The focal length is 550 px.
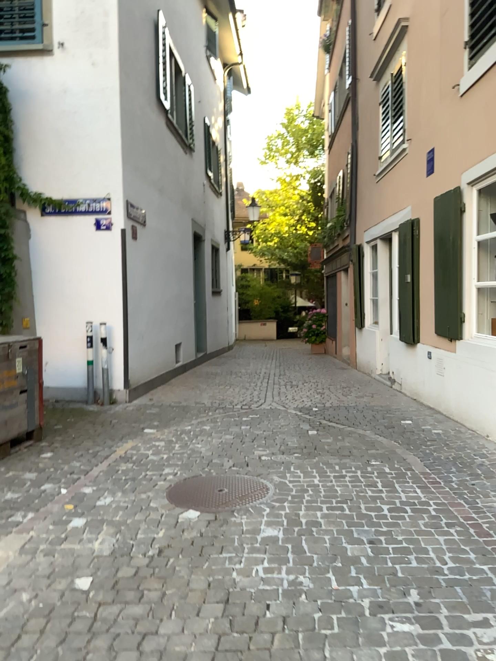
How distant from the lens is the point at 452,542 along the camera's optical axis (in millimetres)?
2818

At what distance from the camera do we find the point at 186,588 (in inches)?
96.0

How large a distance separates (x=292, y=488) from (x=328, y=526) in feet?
2.22

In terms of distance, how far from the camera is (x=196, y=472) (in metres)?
4.07

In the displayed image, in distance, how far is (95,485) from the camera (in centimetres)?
383

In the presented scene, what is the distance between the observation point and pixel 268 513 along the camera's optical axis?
3.25m

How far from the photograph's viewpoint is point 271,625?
2.13 metres

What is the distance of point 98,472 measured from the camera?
4102mm

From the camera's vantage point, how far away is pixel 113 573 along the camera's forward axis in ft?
8.55

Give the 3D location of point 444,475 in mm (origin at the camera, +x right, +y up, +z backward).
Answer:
(1396, -1074, -3916)

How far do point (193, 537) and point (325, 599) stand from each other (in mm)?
910

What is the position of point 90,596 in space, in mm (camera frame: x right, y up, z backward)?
(-680, -1188, -2408)

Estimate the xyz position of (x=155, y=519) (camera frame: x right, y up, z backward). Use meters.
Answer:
(-0.53, -1.14, -3.22)

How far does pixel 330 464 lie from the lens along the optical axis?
4219 millimetres

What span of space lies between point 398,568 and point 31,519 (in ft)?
6.93
